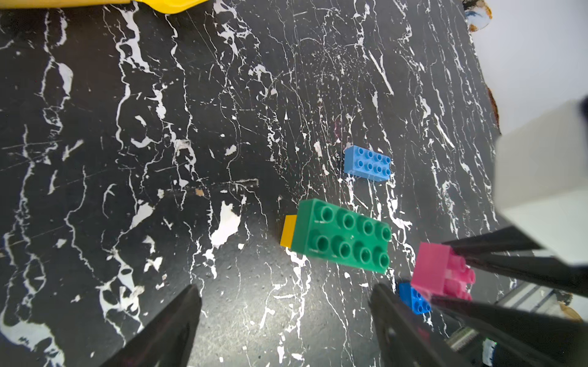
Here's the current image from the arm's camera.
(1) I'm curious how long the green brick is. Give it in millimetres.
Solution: 65 mm
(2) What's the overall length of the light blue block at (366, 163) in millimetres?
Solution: 66 mm
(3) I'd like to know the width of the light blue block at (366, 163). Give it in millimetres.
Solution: 36 mm
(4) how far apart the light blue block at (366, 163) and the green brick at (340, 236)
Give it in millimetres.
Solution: 173 mm
